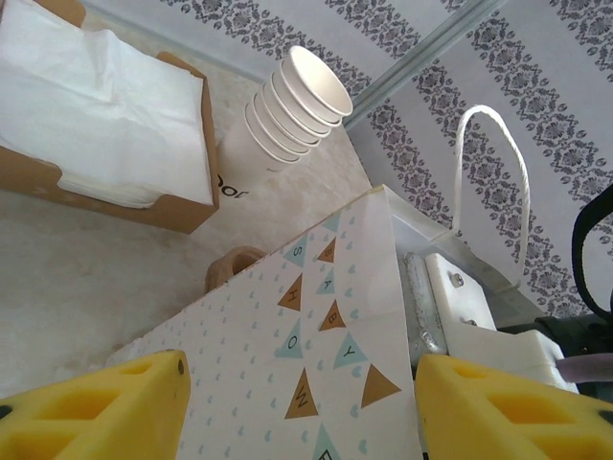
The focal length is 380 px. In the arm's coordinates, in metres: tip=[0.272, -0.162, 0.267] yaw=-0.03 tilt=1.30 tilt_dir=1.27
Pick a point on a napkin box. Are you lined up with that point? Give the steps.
Napkin box: at (24, 174)
Spot straight below the gripper: below the image
Gap right in the image ≈ -0.093 m
Gap up in the image ≈ 0.189 m
Image right, in the arm's axes = (cos(yaw), sin(yaw)) = (cos(-0.03), sin(-0.03)) = (1.000, -0.030)
Image up, in the arm's axes = (-sin(yaw), cos(yaw)) = (0.030, 1.000)
Move = gap right * image right + gap up * image up = -0.093 * (1.000, -0.030) + 0.189 * (0.030, 1.000) = (-0.087, 0.192) m
Goal = tip + move = (0.272, -0.162) + (-0.087, 0.192) = (0.185, 0.030) m
Distance to move = sqrt((-0.087)^2 + 0.192^2) = 0.211 m
Lined up (within 0.02 m)? 0.211 >= 0.02, so no
